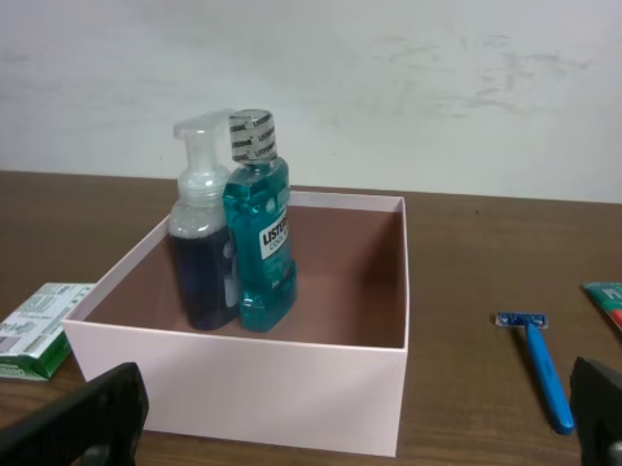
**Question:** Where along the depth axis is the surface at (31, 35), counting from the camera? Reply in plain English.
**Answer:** About 61.1 centimeters.

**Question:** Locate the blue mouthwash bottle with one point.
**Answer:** (259, 240)

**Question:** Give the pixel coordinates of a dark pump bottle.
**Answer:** (202, 253)

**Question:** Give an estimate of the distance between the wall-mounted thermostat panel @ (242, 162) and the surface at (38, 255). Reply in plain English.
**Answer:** This image doesn't seem to have a wall-mounted thermostat panel in it.

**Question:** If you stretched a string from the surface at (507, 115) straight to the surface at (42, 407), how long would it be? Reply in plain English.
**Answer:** ~57.8 centimeters

